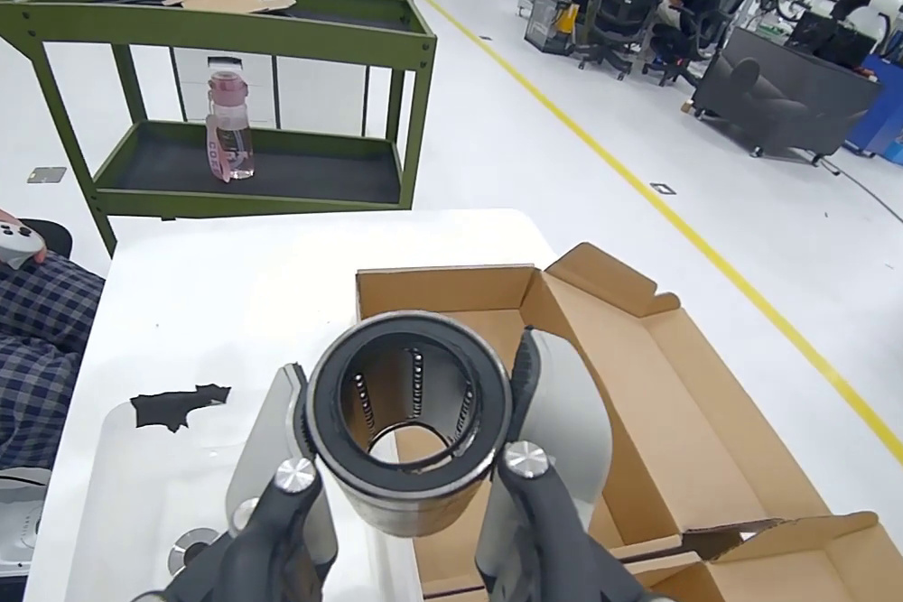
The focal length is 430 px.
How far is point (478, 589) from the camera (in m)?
0.277
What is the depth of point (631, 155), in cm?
248.8
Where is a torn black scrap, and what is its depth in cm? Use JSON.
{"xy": [165, 411], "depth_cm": 30.8}
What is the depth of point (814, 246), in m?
2.093
